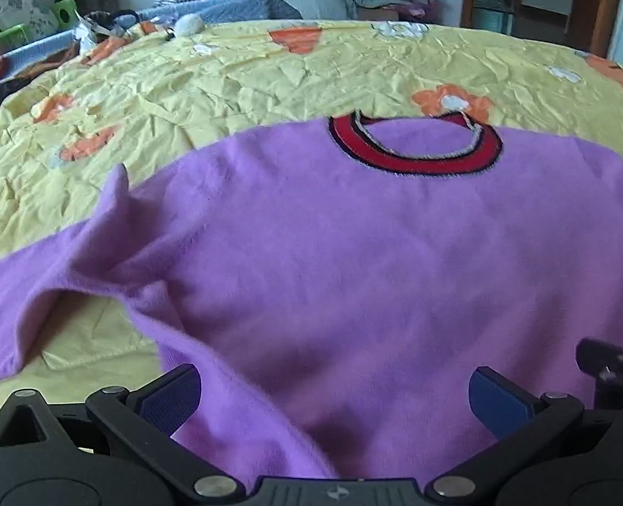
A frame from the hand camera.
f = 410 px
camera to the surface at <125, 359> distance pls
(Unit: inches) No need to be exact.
9 in
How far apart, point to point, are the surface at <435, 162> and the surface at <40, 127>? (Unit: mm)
531 mm
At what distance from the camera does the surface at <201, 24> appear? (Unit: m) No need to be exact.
0.70 m
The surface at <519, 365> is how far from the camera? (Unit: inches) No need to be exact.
8 in
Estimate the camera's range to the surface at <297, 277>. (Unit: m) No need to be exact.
0.27 m
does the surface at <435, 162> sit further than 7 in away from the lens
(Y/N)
Y
